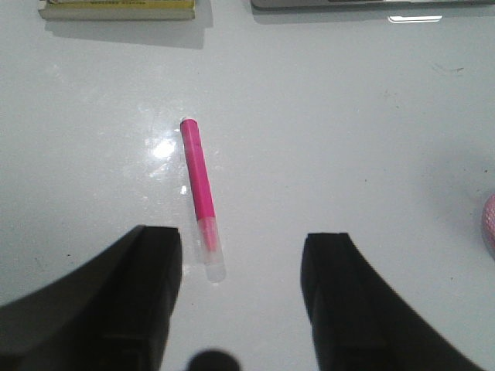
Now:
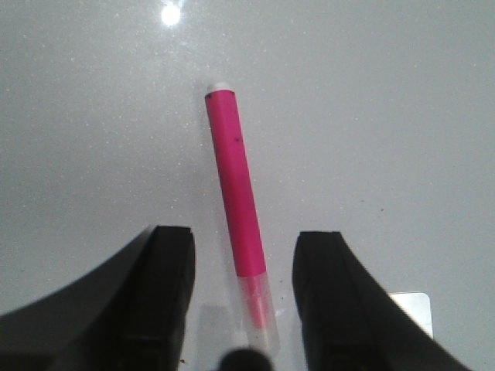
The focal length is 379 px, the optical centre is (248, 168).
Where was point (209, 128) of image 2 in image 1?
[182, 143]
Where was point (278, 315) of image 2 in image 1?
[223, 249]
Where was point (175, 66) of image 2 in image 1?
[163, 111]
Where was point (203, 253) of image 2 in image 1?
[176, 212]
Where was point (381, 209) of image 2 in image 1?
[286, 186]
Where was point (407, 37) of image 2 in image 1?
[296, 96]
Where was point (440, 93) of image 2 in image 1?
[317, 124]
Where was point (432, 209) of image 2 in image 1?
[317, 185]
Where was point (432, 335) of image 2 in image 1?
hidden
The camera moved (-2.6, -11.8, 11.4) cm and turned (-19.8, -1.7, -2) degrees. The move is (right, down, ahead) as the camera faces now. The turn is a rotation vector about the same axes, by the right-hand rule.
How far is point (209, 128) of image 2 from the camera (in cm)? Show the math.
In image 1: (182, 143)
Lens distortion: small
Without the rotation = (182, 143) rotated by (19.8, 1.7, 2) degrees = (192, 1)
Parallax in y = 1 - 128 = -127 px
Pixels from centre = 1 - 168 = -167 px
Depth = (focal length * move down - pixels from centre * move ahead) / parallax = (379 * (-11.8) - (-167) * 11.4) / (-127) = (-4472.2 - (-1903.8)) / (-127) = -2568.4 / (-127) = 20.2 cm
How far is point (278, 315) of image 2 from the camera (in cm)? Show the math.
In image 1: (223, 249)
Lens distortion: small
Without the rotation = (223, 249) rotated by (19.8, 1.7, 2) degrees = (234, 116)
Parallax in y = 116 - 315 = -199 px
Pixels from centre = 116 - 168 = -52 px
Depth = (focal length * move down - pixels from centre * move ahead) / parallax = (379 * (-11.8) - (-52) * 11.4) / (-199) = (-4472.2 - (-592.8)) / (-199) = -3879.4 / (-199) = 19.5 cm
